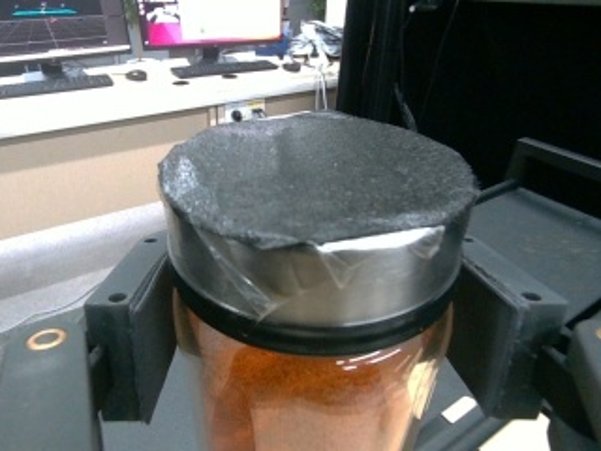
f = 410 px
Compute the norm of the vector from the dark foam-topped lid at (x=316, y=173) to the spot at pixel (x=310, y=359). approximately 0.03 metres
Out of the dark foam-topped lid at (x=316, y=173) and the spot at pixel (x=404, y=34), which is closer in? the dark foam-topped lid at (x=316, y=173)
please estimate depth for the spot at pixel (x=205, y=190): approximately 0.07 metres
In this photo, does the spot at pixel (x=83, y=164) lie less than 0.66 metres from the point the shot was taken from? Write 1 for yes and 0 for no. 0
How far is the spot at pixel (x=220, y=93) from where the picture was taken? approximately 1.49 metres
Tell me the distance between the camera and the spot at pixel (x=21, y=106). approximately 1.27 metres
